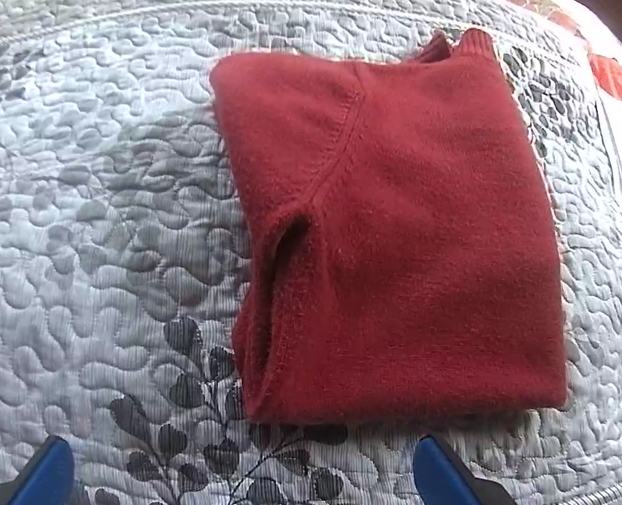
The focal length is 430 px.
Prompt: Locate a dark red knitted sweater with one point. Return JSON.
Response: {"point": [403, 254]}

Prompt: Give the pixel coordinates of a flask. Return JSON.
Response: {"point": null}

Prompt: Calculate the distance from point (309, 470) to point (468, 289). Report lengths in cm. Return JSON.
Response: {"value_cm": 14.0}

